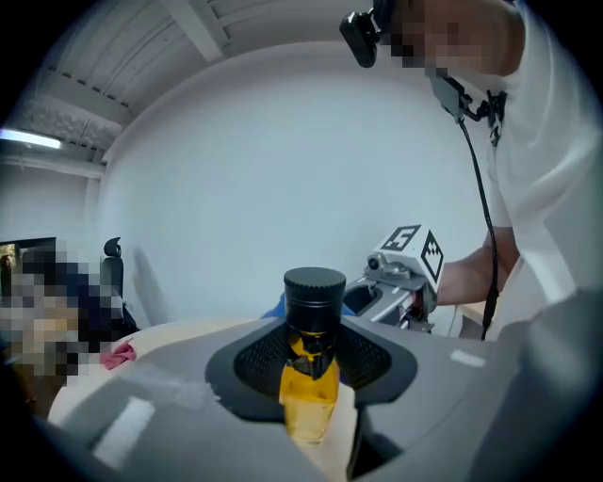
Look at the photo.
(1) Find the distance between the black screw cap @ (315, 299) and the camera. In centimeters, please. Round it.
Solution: The depth is 8 cm.
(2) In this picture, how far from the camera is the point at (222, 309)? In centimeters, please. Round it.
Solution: The depth is 76 cm.
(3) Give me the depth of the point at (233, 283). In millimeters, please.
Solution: It's about 739 mm away.
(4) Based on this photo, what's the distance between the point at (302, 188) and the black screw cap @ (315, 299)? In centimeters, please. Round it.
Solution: 67 cm
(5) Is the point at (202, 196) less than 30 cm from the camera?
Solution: Nope.
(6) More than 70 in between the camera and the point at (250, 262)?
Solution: Nope.
